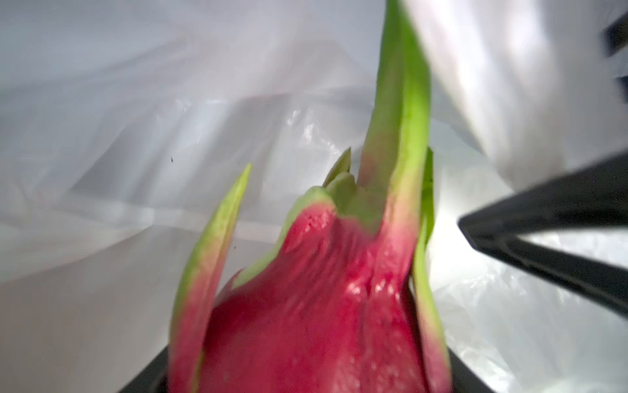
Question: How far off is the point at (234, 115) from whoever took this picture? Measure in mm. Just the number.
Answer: 181

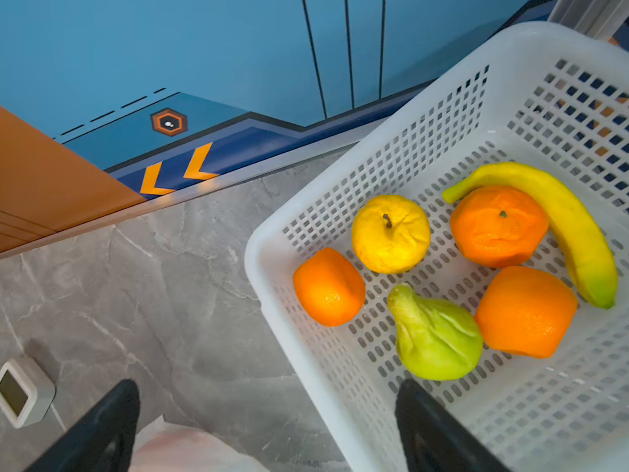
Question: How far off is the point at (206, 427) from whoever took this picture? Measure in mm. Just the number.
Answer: 341

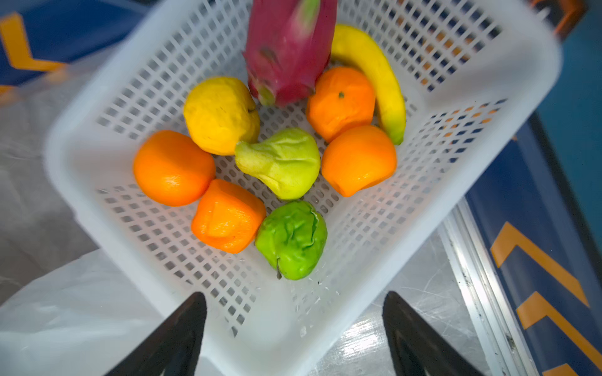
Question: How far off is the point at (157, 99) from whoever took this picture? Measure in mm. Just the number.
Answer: 209

